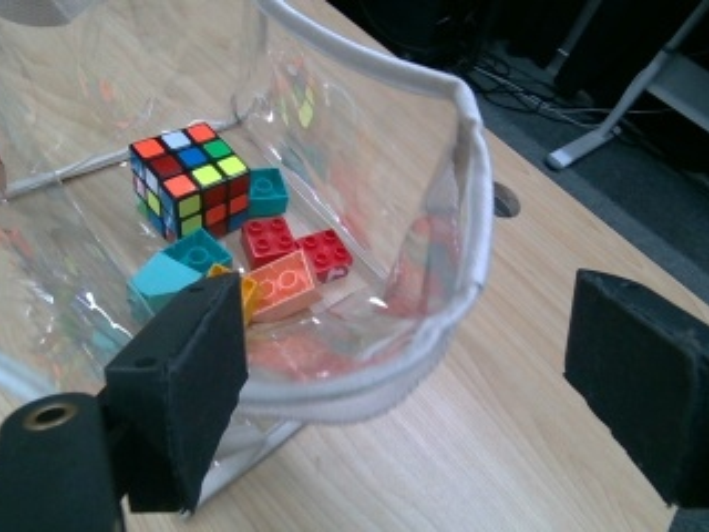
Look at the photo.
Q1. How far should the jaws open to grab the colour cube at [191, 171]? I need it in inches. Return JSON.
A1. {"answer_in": 2.9}

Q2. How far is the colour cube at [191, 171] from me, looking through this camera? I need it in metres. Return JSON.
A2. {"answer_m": 0.303}

